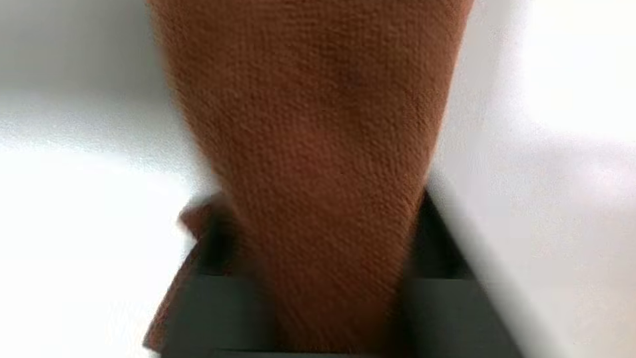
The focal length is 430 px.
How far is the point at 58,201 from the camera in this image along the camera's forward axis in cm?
13.6

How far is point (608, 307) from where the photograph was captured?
16.9 centimetres

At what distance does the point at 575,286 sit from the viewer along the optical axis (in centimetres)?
16.5

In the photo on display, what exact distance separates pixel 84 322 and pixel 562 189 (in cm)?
17.5

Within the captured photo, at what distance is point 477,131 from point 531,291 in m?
0.064

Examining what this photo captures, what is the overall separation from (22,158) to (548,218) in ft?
0.581

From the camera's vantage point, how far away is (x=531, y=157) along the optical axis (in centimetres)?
15.0

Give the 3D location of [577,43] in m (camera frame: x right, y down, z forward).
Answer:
(0.081, -0.043, 0.140)

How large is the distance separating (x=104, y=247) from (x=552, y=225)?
155 mm

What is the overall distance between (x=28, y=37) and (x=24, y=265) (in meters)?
0.080

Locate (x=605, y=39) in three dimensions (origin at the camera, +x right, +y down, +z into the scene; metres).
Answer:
(0.089, -0.044, 0.140)

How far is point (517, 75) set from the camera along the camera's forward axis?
142mm

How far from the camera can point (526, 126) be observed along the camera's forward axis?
147 mm

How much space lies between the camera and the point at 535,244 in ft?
0.524

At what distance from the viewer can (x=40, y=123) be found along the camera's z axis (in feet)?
0.403

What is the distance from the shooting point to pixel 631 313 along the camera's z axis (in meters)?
0.171

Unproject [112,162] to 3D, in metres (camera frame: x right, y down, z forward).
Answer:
(-0.066, -0.005, 0.132)

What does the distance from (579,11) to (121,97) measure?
0.466ft
